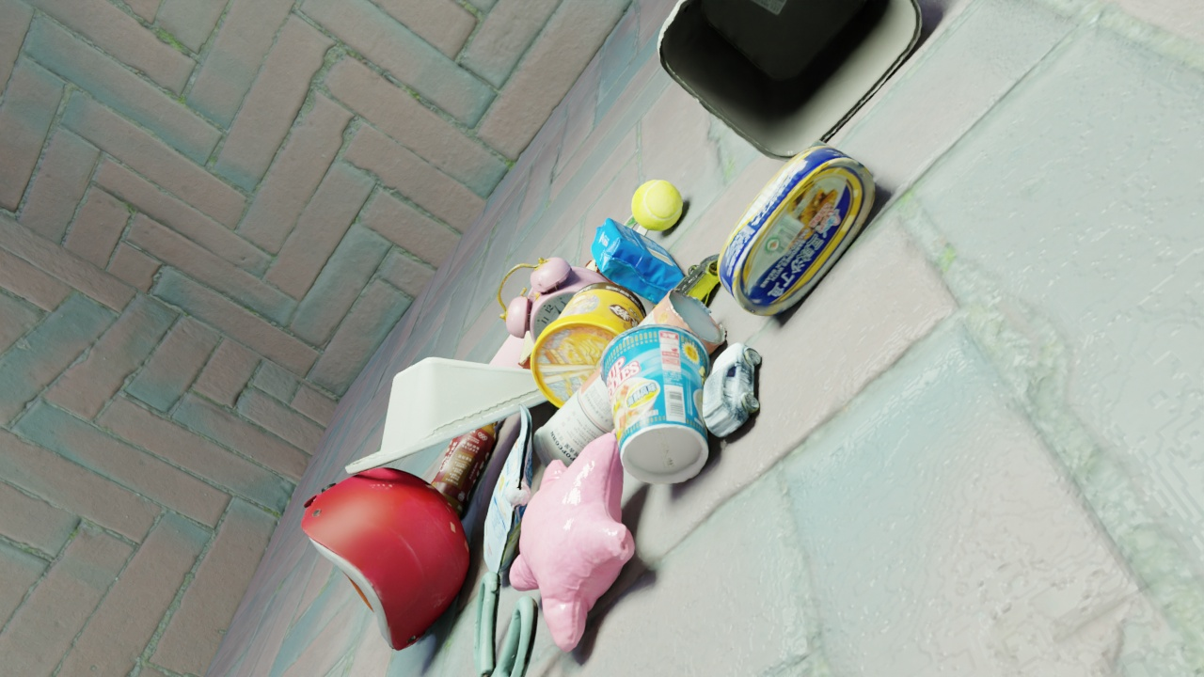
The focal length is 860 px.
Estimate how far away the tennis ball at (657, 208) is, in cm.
110.1
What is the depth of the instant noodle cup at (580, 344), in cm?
92.5
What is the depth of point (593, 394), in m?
0.797
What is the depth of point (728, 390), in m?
0.684
